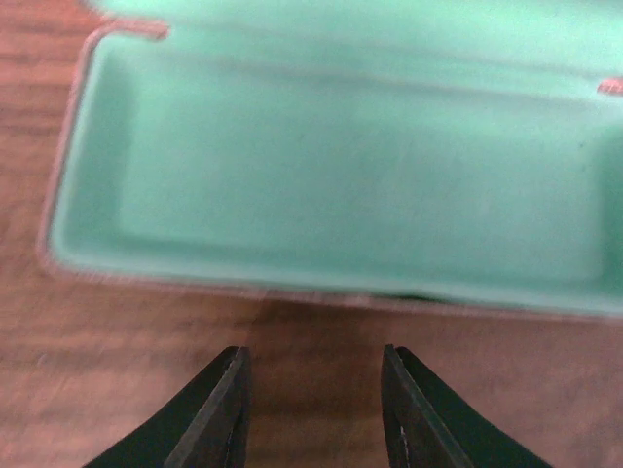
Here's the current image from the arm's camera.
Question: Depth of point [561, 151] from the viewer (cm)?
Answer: 12.1 cm.

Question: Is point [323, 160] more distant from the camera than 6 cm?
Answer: Yes.

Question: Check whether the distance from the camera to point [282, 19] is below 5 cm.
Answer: No.

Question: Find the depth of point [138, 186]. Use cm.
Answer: 10.8 cm.

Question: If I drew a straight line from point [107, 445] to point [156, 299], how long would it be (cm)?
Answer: 3.7 cm.

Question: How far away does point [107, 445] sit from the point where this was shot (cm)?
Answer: 9.4 cm.

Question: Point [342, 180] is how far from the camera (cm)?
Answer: 11.3 cm.

